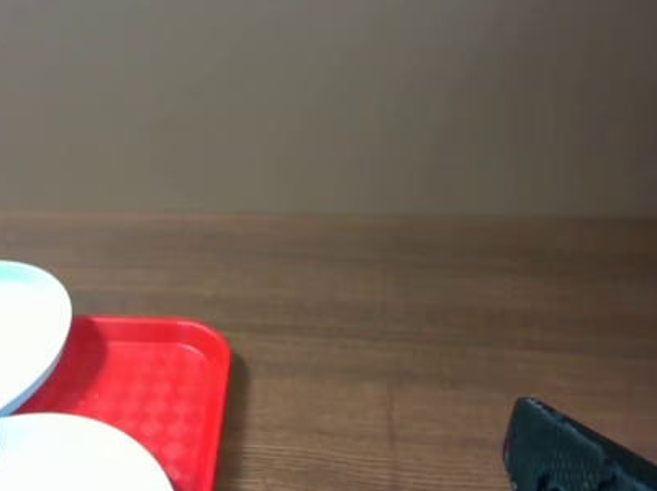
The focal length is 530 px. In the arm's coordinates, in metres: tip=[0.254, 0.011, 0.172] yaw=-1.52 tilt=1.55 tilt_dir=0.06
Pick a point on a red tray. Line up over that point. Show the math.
Red tray: at (176, 362)
Going straight down, the gripper lands: below the image
Gap right in the image: about -0.058 m
Gap up in the image: about 0.232 m
Image right, in the arm's axes = (cos(yaw), sin(yaw)) = (cos(-1.52), sin(-1.52)) = (0.051, -0.999)
Image up, in the arm's axes = (-sin(yaw), cos(yaw)) = (0.999, 0.051)
Move = gap right * image right + gap up * image up = -0.058 * (0.051, -0.999) + 0.232 * (0.999, 0.051) = (0.229, 0.070) m
New position = tip + move = (0.254, 0.011) + (0.229, 0.070) = (0.483, 0.081) m
Length of the move = sqrt(0.229^2 + 0.070^2) = 0.239 m
Lined up before moving (within 0.02 m)? 0.239 >= 0.02, so no
